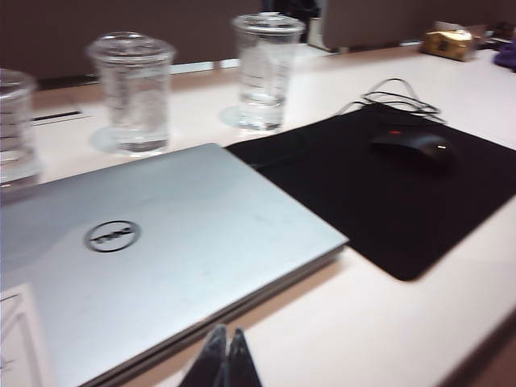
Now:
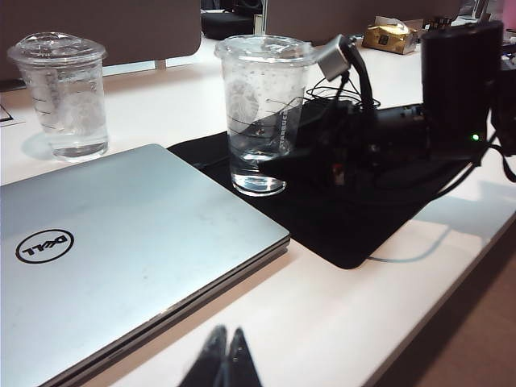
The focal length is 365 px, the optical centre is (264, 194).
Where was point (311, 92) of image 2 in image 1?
[367, 97]
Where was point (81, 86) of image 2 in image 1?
[149, 85]
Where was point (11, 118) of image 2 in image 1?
[79, 111]
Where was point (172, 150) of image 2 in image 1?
[231, 149]
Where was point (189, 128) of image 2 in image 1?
[243, 129]
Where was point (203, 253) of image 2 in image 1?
[260, 254]
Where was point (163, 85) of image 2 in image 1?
[219, 85]
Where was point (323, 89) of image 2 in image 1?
[379, 94]
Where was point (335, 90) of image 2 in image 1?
[392, 96]
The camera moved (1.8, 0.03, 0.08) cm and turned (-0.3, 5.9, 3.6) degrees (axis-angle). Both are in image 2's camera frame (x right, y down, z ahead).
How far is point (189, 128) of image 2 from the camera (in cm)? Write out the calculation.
Match in image 1: (243, 129)
Lens distortion: small
Corrected for the turn = (243, 129) rotated by (0.3, -5.9, -3.6) degrees = (201, 129)
Shift in x = 201 - 189 = 12 px
Pixels from centre = 201 - 264 = -63 px
Depth = (focal length × move right - pixels from centre × move ahead) / shift = (365 × 1.8 - (-63) × 0.08) / 12 = (657 - (-5.04)) / 12 = 662.04 / 12 = 55.2 cm
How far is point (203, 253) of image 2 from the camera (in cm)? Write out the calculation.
Match in image 1: (260, 254)
Lens distortion: small
Corrected for the turn = (260, 254) rotated by (0.3, -5.9, -3.6) degrees = (226, 254)
Shift in x = 226 - 203 = 23 px
Pixels from centre = 226 - 264 = -38 px
Depth = (focal length × move right - pixels from centre × move ahead) / shift = (365 × 1.8 - (-38) × 0.08) / 23 = (657 - (-3.04)) / 23 = 660.04 / 23 = 28.7 cm
